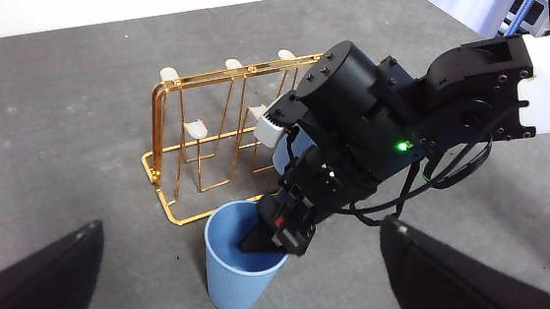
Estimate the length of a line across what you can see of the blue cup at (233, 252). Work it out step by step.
Actual size ≈ 9.3 cm
Opposite edges: (211, 216), (260, 295)
Size in pixels = √((260 − 211)² + (295 − 216)²) = 93 px
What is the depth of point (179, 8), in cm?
90.0
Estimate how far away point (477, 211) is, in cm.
63.1
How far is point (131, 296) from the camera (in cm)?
48.1
